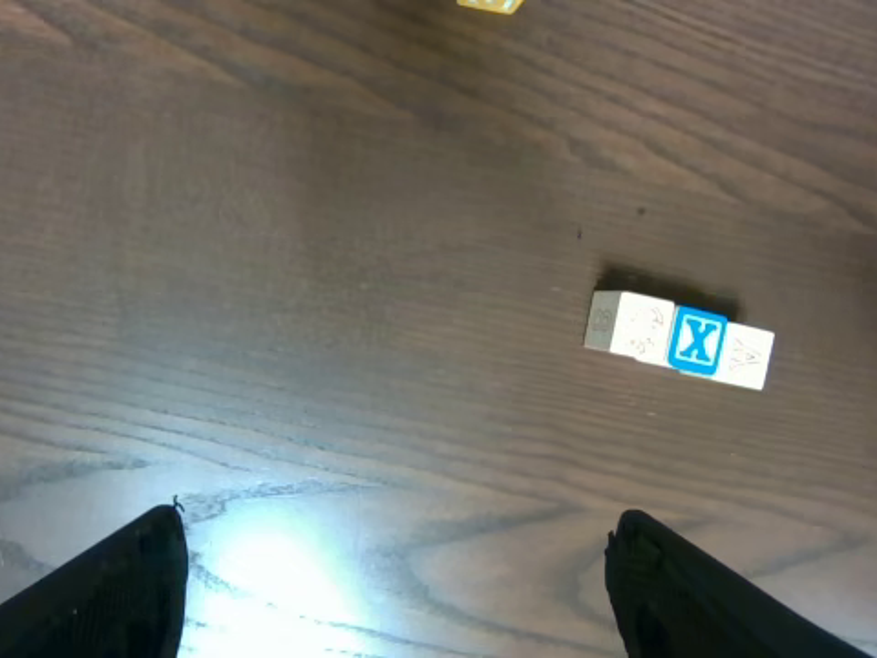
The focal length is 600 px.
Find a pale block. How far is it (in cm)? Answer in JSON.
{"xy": [746, 355], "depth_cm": 29.8}
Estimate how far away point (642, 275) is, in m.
0.318
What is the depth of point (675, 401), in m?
0.326
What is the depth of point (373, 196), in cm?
29.0
